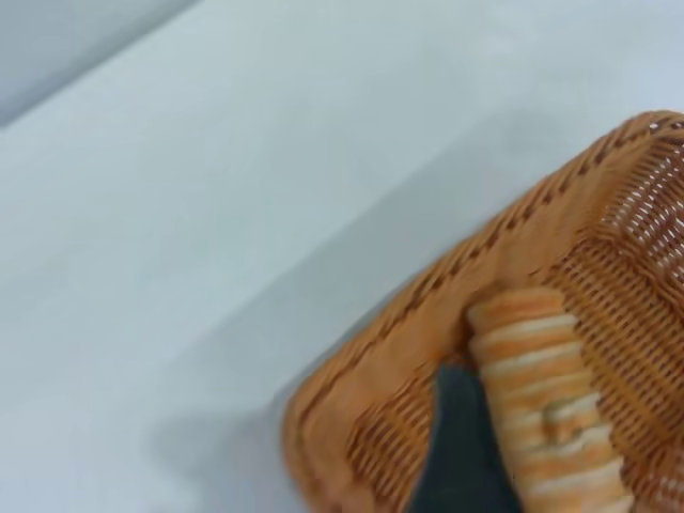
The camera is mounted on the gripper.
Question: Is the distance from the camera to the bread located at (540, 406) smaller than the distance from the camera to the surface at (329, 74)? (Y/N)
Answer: Y

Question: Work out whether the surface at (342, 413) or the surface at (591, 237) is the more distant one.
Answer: the surface at (591, 237)

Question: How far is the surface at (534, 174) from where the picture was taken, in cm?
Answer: 46.0 centimetres

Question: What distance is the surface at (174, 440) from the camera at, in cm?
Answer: 37.6 centimetres

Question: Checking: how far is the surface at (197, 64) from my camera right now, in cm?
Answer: 45.5 centimetres

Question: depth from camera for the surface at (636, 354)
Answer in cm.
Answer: 41.5 centimetres

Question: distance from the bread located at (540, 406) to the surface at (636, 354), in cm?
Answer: 10.4 centimetres

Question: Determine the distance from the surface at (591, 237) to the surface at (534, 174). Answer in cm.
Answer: 6.2 centimetres

